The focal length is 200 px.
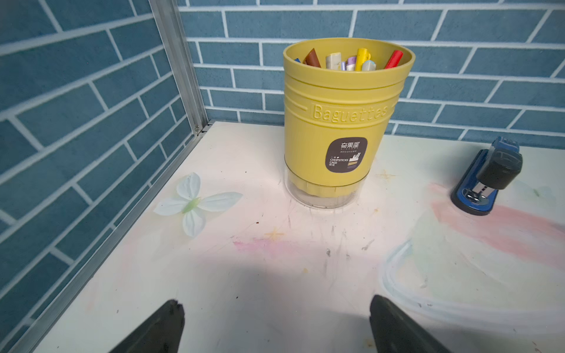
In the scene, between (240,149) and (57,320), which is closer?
(57,320)

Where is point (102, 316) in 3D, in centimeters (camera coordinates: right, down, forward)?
(-16.4, 11.2, 18.5)

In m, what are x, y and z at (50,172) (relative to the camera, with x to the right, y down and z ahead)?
(-0.255, -0.018, 0.222)

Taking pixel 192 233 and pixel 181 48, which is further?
pixel 181 48

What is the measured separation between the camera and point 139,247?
236mm

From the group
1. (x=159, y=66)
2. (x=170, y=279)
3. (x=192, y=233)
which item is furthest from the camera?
(x=159, y=66)

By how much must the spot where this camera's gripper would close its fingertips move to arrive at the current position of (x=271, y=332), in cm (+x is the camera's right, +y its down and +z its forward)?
(-0.4, 6.8, 7.9)

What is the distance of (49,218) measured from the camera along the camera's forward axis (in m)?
0.228

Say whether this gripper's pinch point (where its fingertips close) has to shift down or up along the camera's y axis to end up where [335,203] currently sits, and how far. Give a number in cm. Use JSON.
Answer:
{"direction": "up", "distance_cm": 3.2}

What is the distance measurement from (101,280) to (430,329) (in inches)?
12.70

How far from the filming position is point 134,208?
0.333 m

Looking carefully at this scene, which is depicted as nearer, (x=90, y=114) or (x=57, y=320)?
(x=57, y=320)

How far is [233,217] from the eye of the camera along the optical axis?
0.262m

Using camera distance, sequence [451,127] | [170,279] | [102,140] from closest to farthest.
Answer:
[170,279]
[102,140]
[451,127]

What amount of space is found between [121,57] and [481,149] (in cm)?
58.5

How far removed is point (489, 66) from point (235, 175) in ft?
1.427

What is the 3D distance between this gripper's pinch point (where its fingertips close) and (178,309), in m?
0.044

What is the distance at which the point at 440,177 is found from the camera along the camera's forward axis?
295 mm

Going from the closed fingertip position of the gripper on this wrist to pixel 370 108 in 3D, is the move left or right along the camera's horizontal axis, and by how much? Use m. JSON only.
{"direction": "right", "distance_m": 0.079}

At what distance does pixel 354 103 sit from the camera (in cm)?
16.2

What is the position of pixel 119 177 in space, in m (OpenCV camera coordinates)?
(-0.244, -0.016, 0.308)

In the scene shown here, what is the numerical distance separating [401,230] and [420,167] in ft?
0.433

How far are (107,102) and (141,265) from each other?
218 millimetres

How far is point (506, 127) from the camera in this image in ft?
1.181

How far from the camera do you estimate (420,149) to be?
0.342m

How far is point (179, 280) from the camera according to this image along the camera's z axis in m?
0.208

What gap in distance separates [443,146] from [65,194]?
56.6 centimetres
